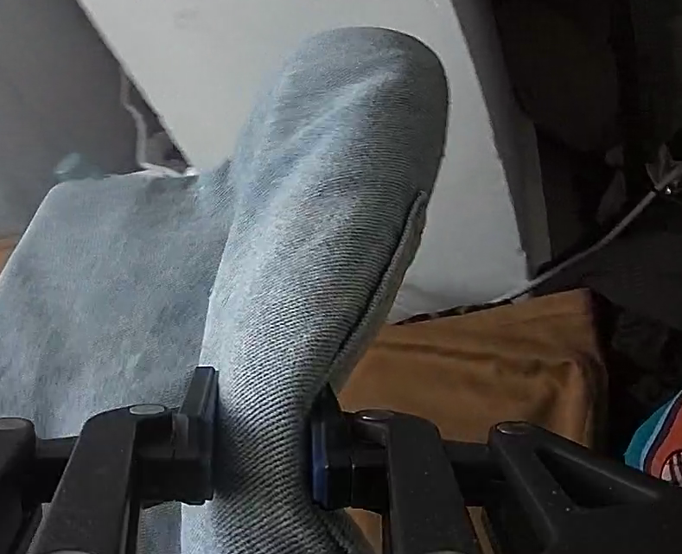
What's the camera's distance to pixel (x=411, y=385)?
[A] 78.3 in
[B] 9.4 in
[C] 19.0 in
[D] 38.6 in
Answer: C
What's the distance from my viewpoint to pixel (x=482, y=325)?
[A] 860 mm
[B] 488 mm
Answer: B
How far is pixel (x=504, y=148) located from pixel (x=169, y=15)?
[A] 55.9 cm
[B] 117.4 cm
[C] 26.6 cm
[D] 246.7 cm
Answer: C
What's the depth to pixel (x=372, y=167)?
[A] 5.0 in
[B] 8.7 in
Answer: A
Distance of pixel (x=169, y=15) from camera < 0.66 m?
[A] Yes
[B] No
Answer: A
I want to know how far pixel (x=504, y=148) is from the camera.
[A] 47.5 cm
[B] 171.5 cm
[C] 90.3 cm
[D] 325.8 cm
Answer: A
